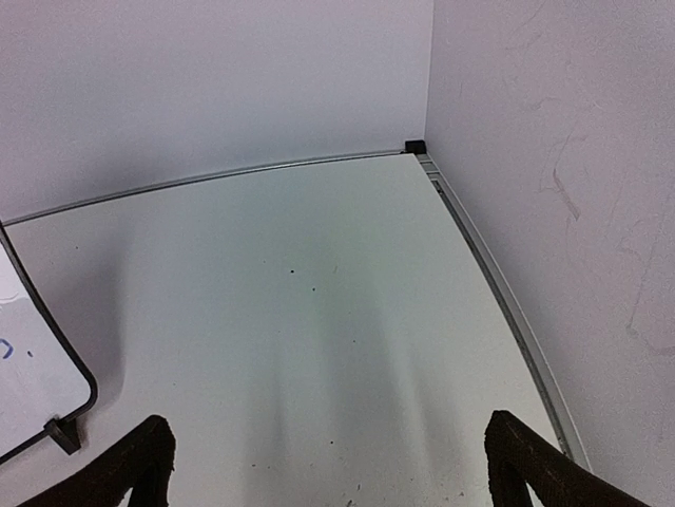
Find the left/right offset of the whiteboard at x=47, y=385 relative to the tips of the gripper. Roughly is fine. Left by 22 centimeters
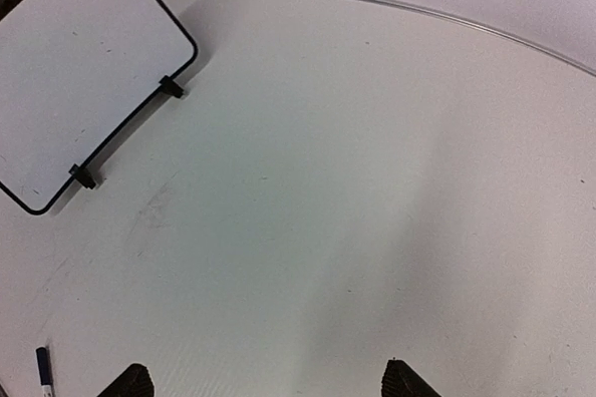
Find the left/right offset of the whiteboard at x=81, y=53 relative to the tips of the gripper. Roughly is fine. Left by 21 centimeters
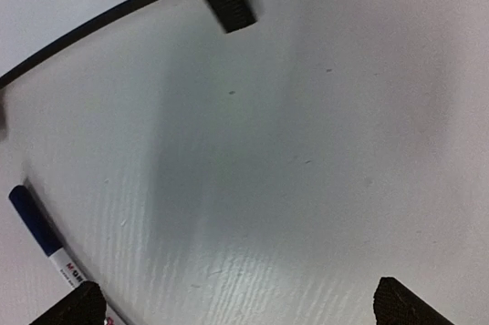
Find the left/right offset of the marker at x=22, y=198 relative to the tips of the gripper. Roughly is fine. Left by 12 centimeters
